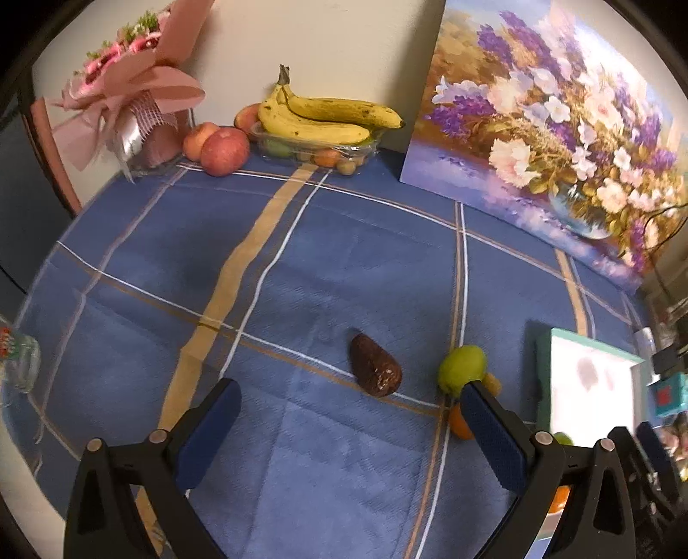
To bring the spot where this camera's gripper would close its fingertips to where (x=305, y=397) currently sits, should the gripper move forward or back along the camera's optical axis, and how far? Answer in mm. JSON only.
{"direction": "forward", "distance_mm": 68}

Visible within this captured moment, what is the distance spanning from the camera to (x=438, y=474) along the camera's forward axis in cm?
17.7

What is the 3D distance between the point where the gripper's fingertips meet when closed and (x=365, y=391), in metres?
0.086

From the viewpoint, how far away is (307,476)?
16.8cm

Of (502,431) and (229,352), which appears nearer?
(502,431)

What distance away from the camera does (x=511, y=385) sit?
221mm

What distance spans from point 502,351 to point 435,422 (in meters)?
0.107

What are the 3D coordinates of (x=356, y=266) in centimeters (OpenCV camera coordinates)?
(0.9, -3.6, 26.5)

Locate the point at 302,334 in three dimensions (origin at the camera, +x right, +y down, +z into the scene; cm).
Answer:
(-3.9, 2.8, 22.4)

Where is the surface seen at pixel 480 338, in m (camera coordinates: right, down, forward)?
(0.135, 0.036, 0.242)

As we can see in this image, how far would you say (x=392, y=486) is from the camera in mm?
170

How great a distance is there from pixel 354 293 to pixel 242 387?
0.131 meters

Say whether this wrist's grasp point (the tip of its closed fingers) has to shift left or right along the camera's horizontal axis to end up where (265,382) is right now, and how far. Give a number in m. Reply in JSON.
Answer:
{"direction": "left", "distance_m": 0.067}

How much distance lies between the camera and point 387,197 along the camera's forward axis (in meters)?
0.328

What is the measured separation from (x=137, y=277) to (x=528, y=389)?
1.459ft

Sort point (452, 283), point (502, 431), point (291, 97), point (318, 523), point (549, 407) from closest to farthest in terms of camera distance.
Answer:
point (502, 431) < point (318, 523) < point (549, 407) < point (452, 283) < point (291, 97)

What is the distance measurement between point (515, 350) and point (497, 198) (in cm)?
22.6

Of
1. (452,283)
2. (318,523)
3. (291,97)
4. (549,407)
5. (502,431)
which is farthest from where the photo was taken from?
(291,97)

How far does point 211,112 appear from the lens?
1.208ft

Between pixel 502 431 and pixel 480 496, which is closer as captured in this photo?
pixel 502 431

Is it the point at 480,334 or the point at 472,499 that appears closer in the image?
the point at 472,499

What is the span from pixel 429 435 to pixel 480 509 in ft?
0.312

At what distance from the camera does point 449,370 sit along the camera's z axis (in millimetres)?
197

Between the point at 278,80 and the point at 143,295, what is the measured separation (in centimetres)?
35.8

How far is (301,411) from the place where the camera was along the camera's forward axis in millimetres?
193

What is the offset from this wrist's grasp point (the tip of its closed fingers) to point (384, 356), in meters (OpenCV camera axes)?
(0.029, 0.008, 0.072)

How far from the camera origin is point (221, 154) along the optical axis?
292 millimetres
